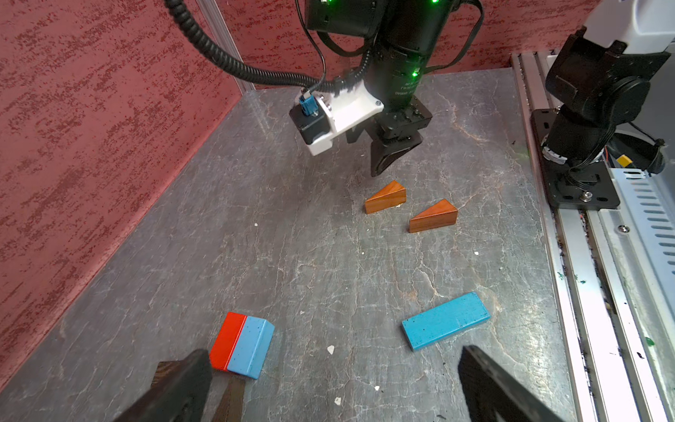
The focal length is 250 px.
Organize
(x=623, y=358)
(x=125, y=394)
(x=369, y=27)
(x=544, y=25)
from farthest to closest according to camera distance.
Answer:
1. (x=544, y=25)
2. (x=125, y=394)
3. (x=623, y=358)
4. (x=369, y=27)

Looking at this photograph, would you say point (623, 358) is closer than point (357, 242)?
Yes

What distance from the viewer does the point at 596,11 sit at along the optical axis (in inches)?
10.90

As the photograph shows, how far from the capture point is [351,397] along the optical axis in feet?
0.879

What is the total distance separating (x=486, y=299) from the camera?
29.6 cm

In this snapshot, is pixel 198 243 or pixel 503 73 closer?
pixel 198 243

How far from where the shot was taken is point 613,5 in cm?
26.1

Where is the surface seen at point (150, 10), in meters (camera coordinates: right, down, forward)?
(-0.405, -0.407, 0.555)

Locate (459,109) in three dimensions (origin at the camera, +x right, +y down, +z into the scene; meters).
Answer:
(0.244, -0.189, 0.513)

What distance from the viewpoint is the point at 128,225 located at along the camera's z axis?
540mm

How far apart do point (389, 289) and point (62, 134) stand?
586 millimetres

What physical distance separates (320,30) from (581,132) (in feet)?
1.112

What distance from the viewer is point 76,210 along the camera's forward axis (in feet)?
1.492

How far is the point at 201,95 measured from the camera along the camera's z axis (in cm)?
68.2

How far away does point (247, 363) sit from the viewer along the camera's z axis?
284 millimetres

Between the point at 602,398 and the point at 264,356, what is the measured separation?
1.104 feet

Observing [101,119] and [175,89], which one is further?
[175,89]

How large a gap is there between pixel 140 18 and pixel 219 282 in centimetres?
55.2

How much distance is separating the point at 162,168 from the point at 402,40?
1.957 feet

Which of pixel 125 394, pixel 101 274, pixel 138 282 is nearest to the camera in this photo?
pixel 125 394

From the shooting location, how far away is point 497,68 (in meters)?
0.612

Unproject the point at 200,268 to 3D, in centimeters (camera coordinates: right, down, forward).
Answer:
(-22.8, 9.0, 42.0)

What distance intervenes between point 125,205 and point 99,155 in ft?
0.329
